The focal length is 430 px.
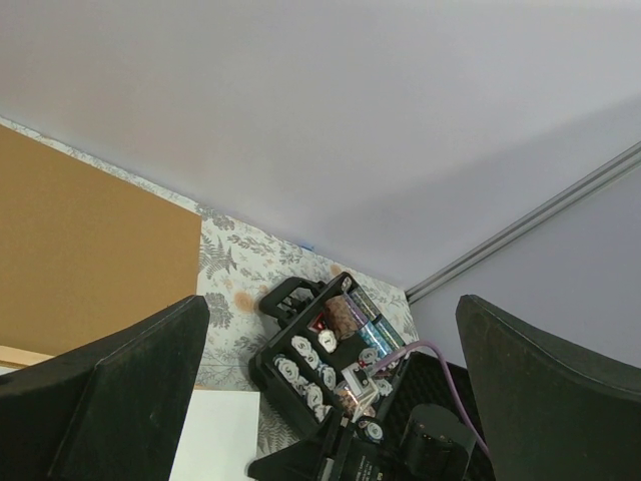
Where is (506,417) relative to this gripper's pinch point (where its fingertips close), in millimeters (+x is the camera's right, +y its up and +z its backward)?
(41, -24, 45)

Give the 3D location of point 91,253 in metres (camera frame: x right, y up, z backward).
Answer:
(-0.297, -0.016, -0.571)

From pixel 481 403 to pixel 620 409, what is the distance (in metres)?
0.066

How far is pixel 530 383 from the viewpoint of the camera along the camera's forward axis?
0.091m

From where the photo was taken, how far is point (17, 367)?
43.8 cm

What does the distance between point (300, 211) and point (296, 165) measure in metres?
0.118

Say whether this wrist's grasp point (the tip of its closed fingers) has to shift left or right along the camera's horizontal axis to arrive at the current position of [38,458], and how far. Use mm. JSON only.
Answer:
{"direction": "left", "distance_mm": 48}

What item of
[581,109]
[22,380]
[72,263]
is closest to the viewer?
[22,380]

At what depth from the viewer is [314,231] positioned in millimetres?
895

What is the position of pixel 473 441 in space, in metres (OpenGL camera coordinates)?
(0.152, -0.200, -0.418)

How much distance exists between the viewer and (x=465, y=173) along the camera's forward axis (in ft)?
2.733

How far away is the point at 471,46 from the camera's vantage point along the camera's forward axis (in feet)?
2.042

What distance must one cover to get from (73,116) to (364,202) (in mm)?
501

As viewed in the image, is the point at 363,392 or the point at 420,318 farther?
the point at 420,318

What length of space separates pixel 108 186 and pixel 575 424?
0.688 m

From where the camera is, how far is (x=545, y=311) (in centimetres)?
89.9

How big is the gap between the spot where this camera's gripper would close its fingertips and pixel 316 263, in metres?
0.770

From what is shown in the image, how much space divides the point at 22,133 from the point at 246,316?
15.90 inches

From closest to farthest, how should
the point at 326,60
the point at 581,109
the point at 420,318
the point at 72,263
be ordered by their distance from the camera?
the point at 72,263 < the point at 326,60 < the point at 581,109 < the point at 420,318

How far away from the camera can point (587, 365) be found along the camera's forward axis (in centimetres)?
8.0

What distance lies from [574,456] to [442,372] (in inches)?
31.61

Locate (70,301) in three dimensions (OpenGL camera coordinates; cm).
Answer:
(-29.3, -7.1, -51.5)

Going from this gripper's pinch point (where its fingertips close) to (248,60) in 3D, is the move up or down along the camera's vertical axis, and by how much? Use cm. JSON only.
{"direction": "up", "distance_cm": 26.3}

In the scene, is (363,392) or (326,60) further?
(363,392)

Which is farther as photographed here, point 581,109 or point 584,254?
point 584,254

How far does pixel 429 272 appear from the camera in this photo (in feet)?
3.596

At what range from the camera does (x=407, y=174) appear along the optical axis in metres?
0.810
